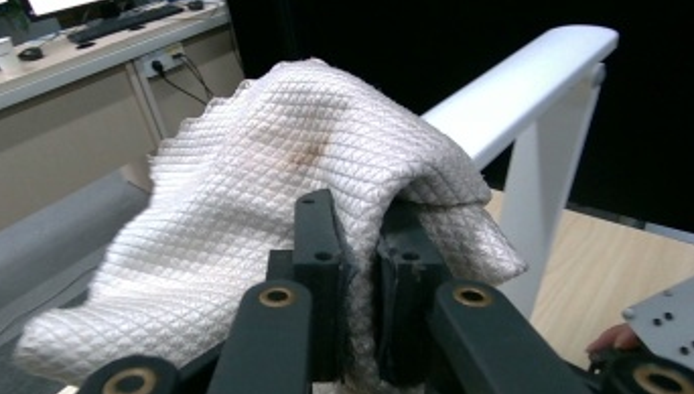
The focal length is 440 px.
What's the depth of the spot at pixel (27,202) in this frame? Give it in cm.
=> 137.5
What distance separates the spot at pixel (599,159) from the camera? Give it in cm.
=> 121.9
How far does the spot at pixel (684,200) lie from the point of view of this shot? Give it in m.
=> 1.159
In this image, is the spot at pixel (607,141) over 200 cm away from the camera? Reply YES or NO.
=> NO
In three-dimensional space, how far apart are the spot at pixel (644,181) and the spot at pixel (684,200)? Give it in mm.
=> 95
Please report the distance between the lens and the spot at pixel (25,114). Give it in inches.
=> 50.6
